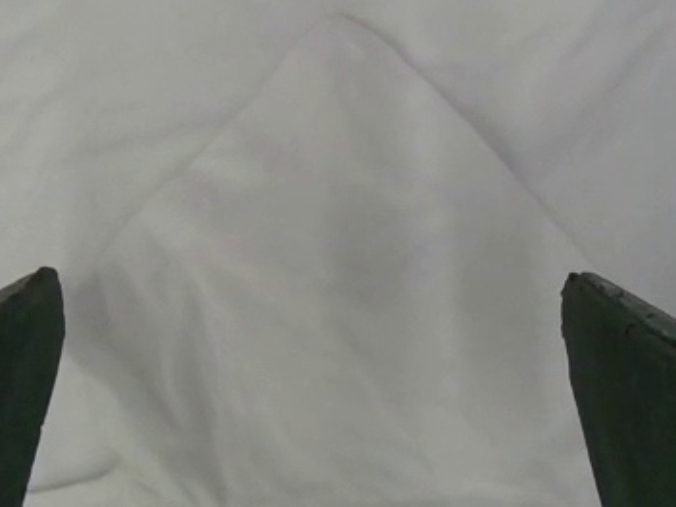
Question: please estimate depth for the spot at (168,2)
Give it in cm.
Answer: 30.5 cm

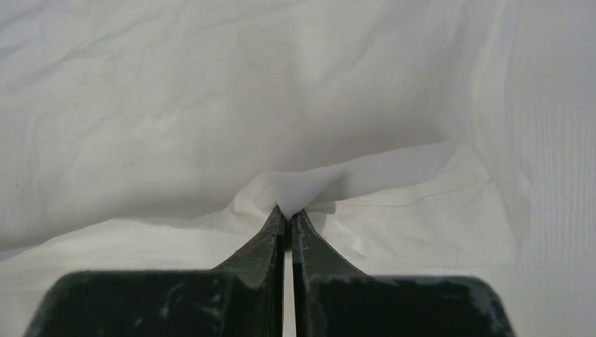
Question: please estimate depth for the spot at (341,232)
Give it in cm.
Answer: 26.0 cm

